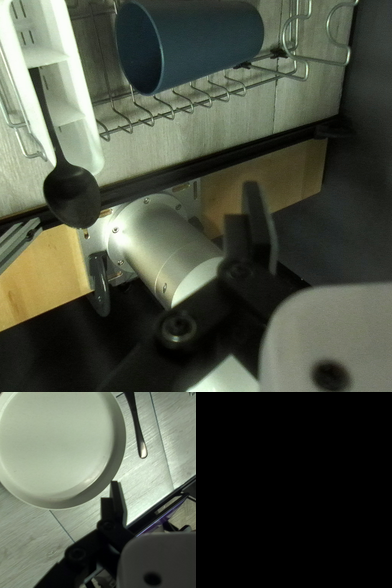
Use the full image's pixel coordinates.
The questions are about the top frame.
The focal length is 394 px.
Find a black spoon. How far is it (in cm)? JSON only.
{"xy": [68, 190], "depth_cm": 30.1}
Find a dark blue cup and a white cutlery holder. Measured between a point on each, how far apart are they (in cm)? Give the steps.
Dark blue cup: pixel (190, 41), depth ≈ 37.5 cm
White cutlery holder: pixel (55, 82), depth ≈ 34.7 cm
Difference in the image plane ≈ 12.6 cm
Depth difference = 37.5 − 34.7 = 2.8 cm
Total distance = √(difference in the image plane² + depth difference²) = √(12.6² + 2.8²) = 12.9 cm
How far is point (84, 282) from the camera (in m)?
0.54
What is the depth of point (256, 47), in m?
0.44
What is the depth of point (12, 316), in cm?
49.8
